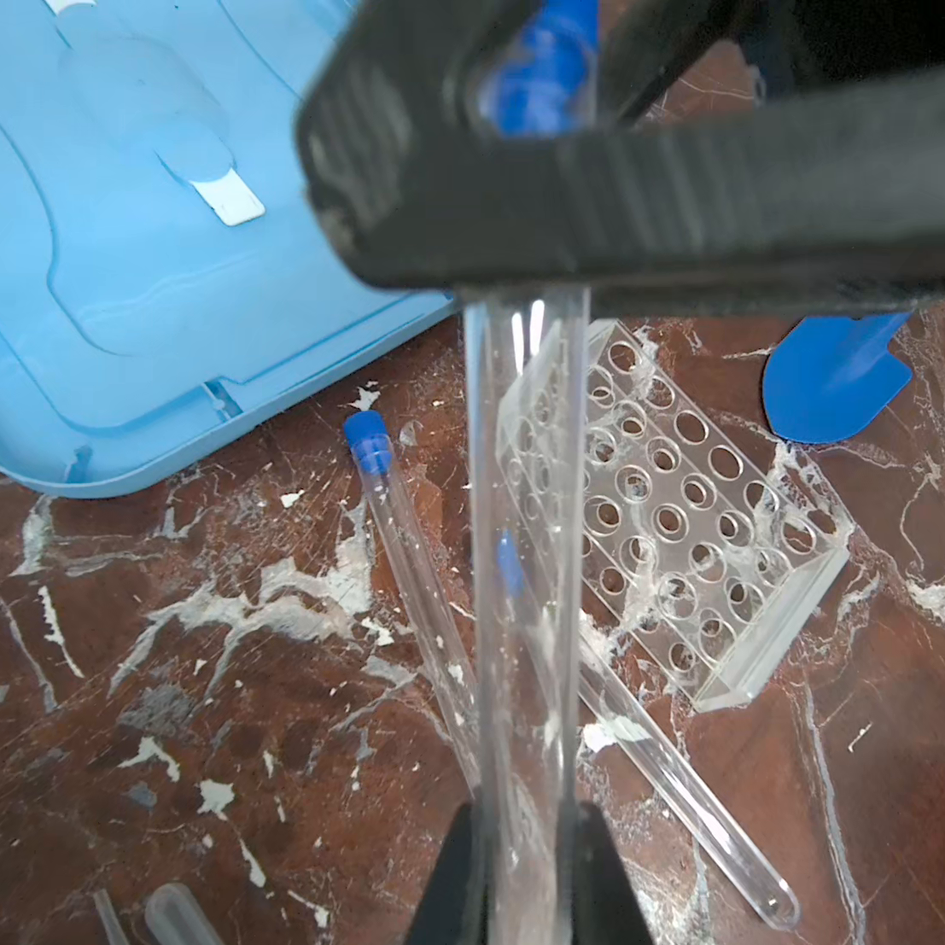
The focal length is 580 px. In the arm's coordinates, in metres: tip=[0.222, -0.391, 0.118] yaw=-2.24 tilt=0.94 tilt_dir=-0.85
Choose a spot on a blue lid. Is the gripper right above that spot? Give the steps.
Blue lid: pixel (367, 428)
Spot straight below the gripper: (527, 842)
Offset right in the image ≈ -0.041 m
Offset up in the image ≈ 0.133 m
Image right, in the arm's axes = (cos(yaw), sin(yaw)) = (cos(-2.24), sin(-2.24)) = (-0.620, -0.784)
Image up, in the arm's axes = (-sin(yaw), cos(yaw)) = (0.784, -0.620)
Move = offset right * image right + offset up * image up = -0.041 * (-0.620, -0.784) + 0.133 * (0.784, -0.620) = (0.130, -0.050) m
New position = tip + move = (0.222, -0.391) + (0.130, -0.050) = (0.352, -0.441) m
Distance to move = sqrt(0.130^2 + (-0.050)^2) = 0.139 m
Lined up (within 0.02 m)? 0.139 >= 0.02, so no
